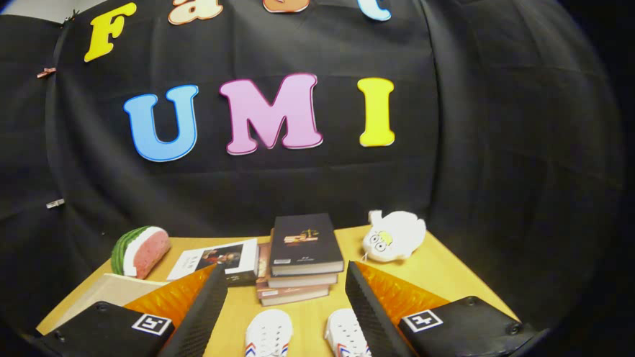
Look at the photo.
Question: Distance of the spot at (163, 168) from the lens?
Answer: Roughly 0.821m

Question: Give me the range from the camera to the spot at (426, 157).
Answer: Roughly 1.042m

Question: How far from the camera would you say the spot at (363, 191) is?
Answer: Roughly 1.019m

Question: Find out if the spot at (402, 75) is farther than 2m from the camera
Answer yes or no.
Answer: No

